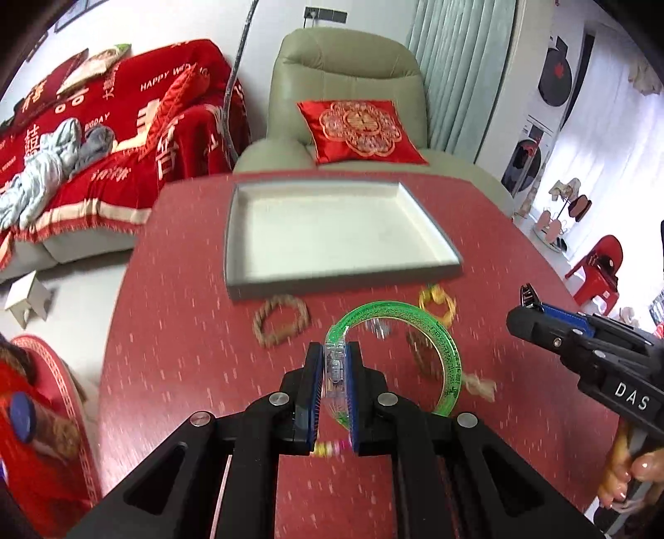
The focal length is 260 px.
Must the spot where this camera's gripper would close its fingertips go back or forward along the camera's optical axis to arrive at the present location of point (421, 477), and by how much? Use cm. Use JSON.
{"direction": "back", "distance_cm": 9.0}

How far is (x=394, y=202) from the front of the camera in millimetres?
421

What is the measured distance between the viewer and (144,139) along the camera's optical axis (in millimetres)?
737

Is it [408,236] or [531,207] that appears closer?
[408,236]

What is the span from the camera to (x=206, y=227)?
12.88 inches

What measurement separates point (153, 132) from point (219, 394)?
0.923 metres

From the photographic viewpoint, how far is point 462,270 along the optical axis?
33.1 cm

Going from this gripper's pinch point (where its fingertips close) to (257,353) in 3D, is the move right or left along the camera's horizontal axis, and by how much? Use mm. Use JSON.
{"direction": "left", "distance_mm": 71}

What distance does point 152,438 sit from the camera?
150 millimetres

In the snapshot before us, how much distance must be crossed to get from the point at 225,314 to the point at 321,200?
0.785 ft

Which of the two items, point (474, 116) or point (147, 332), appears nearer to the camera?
point (147, 332)

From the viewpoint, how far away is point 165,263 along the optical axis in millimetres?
277

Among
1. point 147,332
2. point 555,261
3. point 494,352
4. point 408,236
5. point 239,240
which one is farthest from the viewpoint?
point 555,261

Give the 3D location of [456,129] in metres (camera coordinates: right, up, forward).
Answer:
(0.585, 0.741, 0.965)

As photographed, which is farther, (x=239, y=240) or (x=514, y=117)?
(x=514, y=117)

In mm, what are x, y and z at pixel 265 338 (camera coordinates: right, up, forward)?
(-65, -52, 230)

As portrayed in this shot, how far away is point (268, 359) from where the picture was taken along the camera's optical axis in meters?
0.220

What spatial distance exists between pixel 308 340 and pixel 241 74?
139.2 centimetres

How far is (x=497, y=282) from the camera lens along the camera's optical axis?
326 millimetres

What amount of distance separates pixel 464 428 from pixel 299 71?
1221 mm

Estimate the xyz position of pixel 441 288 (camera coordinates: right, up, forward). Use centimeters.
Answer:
(13.2, -0.6, 29.8)

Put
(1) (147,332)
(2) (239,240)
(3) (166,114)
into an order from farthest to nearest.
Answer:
(3) (166,114), (2) (239,240), (1) (147,332)

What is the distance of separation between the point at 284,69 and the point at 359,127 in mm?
497

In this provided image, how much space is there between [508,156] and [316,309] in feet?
4.518

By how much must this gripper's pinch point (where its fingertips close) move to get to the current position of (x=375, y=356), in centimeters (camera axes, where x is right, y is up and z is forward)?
(3.9, -3.5, 10.5)

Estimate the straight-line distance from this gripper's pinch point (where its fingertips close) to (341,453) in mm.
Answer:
109

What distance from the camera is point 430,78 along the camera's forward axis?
0.924m
